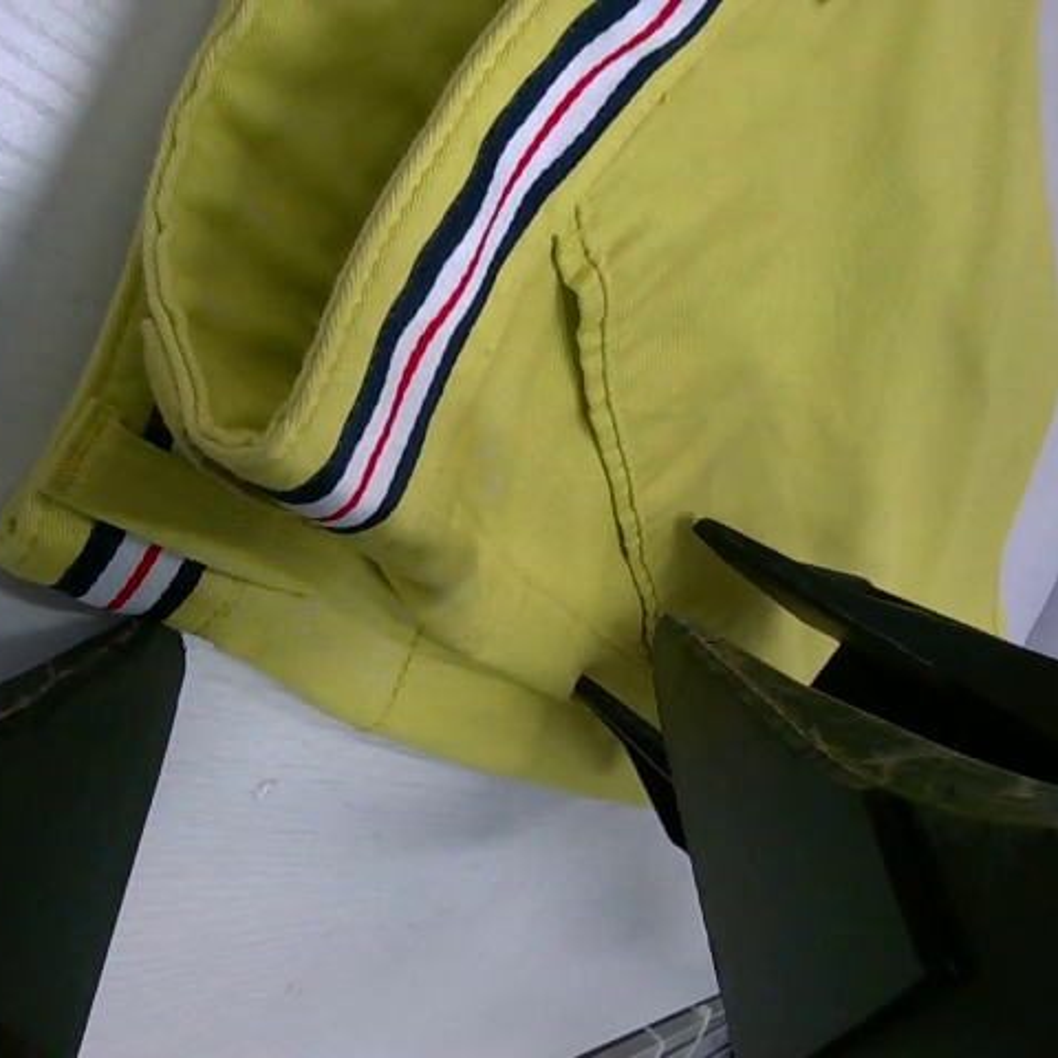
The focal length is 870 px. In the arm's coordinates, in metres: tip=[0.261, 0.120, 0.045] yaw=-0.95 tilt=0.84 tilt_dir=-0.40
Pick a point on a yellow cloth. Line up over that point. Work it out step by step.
Yellow cloth: at (463, 494)
Spot straight below the gripper: (342, 590)
Offset right in the picture ≈ 0.018 m
Offset up in the picture ≈ 0.019 m
Picture right, in the arm's axes = (cos(yaw), sin(yaw)) = (cos(-0.95), sin(-0.95)) = (0.582, -0.813)
Picture up, in the arm's axes = (-sin(yaw), cos(yaw)) = (0.813, 0.582)
Move = offset right × picture right + offset up × picture up = 0.018 × (0.582, -0.813) + 0.019 × (0.813, 0.582) = (0.026, -0.004) m
Target = tip + move = (0.261, 0.120) + (0.026, -0.004) = (0.287, 0.116) m
Length of the move = √(0.026² + (-0.004)²) = 0.026 m
Already lined up (within 0.02 m)? 0.026 ≥ 0.02, so no
